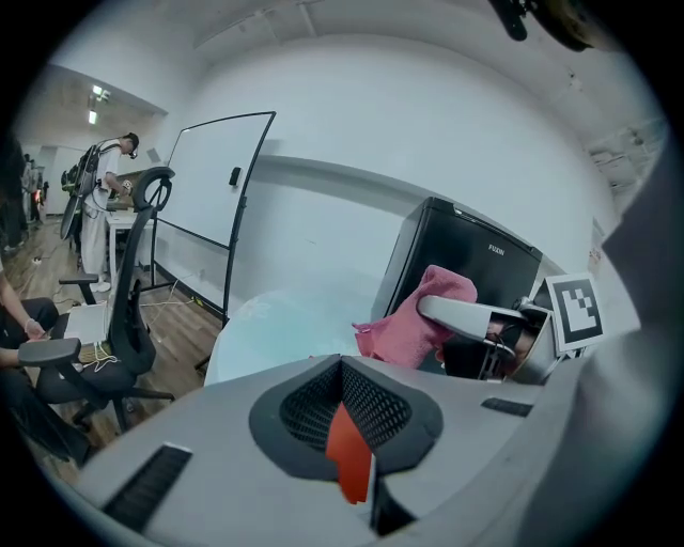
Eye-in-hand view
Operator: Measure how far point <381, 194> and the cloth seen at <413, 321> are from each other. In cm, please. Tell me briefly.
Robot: 94.7 cm or so.
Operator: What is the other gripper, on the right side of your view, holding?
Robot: It is holding a pink cloth.
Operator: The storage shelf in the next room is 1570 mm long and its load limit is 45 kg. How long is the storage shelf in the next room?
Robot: The storage shelf is 1570 mm long.
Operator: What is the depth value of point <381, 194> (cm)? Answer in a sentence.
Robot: It's roughly 92.3 cm from the lens.
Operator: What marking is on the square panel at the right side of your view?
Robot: A black-and-white blocky code pattern
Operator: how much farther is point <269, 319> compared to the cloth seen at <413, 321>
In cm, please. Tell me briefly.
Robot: 31.8 cm.
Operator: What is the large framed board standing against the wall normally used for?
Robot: Writing or drawing with markers
